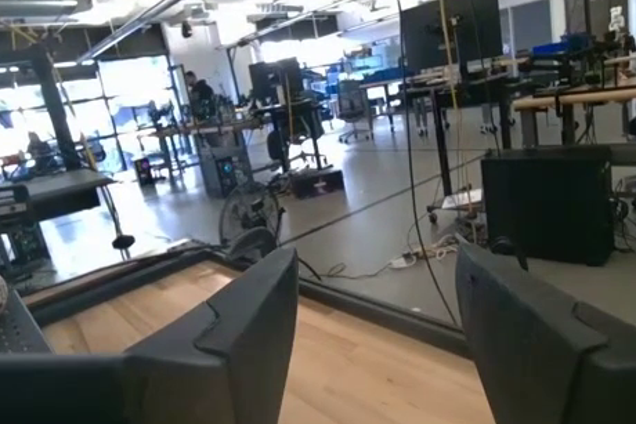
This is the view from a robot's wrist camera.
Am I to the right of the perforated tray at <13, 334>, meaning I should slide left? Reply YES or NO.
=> YES
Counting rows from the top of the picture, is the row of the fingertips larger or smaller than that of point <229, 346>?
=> Smaller
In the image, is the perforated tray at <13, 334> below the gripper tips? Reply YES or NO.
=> YES
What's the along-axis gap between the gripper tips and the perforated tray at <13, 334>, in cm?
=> Around 15.3 centimetres
